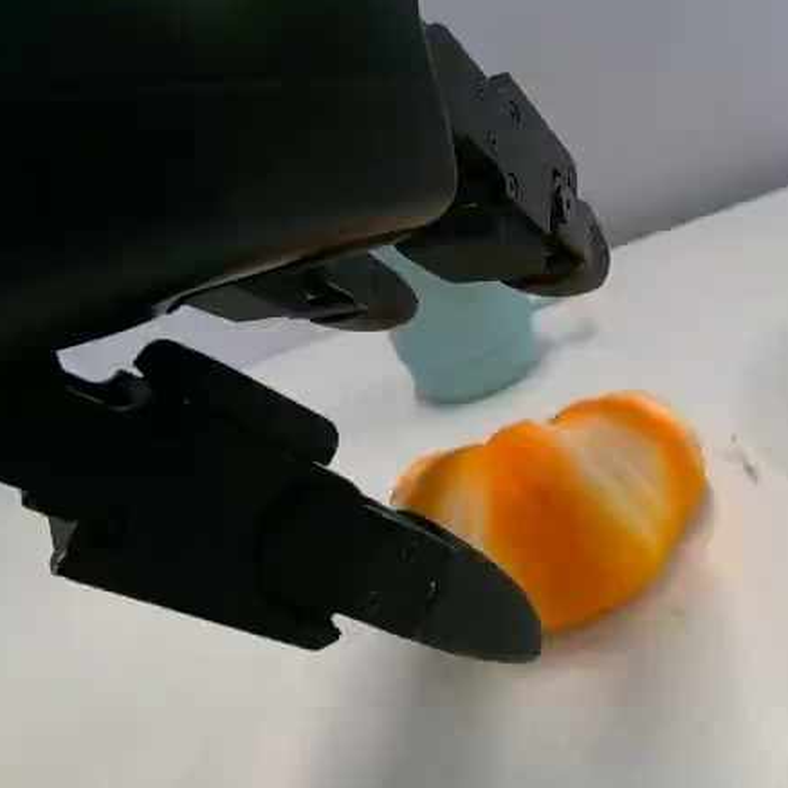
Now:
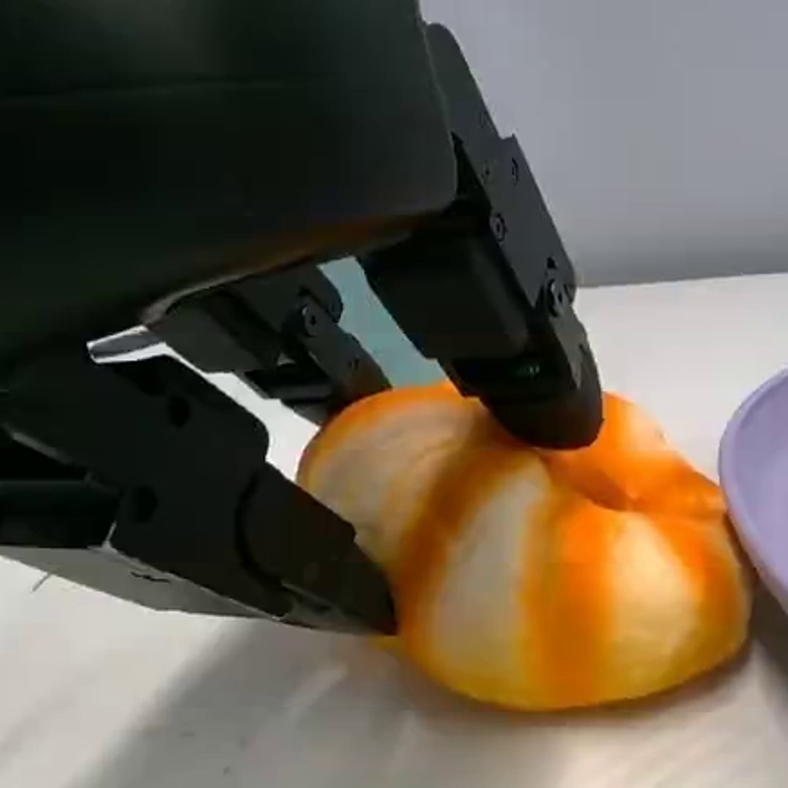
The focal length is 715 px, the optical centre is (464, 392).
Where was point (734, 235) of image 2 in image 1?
[646, 203]
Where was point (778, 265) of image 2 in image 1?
[685, 219]
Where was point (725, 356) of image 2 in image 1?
[722, 295]
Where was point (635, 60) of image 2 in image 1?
[536, 79]
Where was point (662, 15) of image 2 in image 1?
[550, 38]
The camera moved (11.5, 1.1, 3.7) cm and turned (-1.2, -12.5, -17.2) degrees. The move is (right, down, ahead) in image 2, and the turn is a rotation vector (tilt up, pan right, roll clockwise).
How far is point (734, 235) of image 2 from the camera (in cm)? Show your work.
Same point in image 1: (646, 203)
Lens distortion: small
With the camera's turn undone = (646, 203) rotated by (1.2, 12.5, 17.2) degrees = (881, 262)
Shift in x = 881 - 734 = 147 px
Pixels from centre = 881 - 464 = 417 px
Depth = (focal length · move right - pixels from centre · move ahead) / shift = (715 · 11.5 - 417 · 3.7) / 147 = (8222.5 - 1542.9) / 147 = 6679.6 / 147 = 45.4 cm
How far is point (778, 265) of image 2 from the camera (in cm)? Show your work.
Same point in image 1: (685, 219)
Lens distortion: small
With the camera's turn undone = (685, 219) rotated by (1.2, 12.5, 17.2) degrees = (921, 290)
Shift in x = 921 - 778 = 143 px
Pixels from centre = 921 - 464 = 457 px
Depth = (focal length · move right - pixels from centre · move ahead) / shift = (715 · 11.5 - 457 · 3.7) / 143 = (8222.5 - 1690.9) / 143 = 6531.6 / 143 = 45.7 cm
